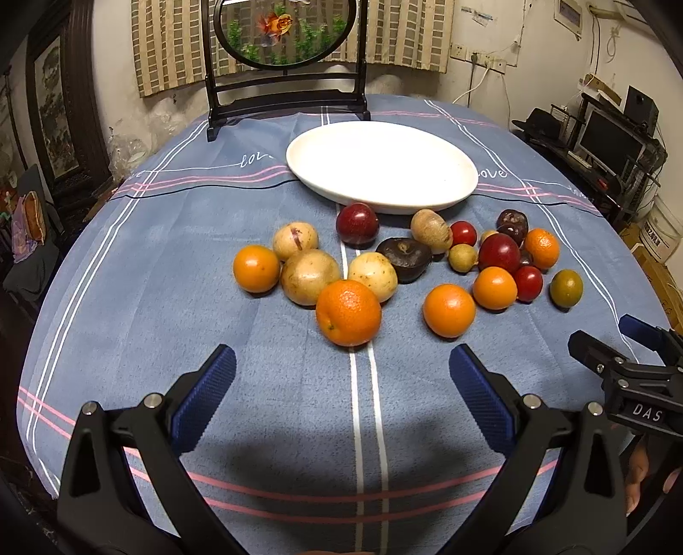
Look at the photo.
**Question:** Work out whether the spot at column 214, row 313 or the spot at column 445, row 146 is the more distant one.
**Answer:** The spot at column 445, row 146

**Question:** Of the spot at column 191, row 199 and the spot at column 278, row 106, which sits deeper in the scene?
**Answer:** The spot at column 278, row 106

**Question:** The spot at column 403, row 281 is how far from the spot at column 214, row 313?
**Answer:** 0.155 m

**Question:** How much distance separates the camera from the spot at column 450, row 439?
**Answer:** 0.125 m

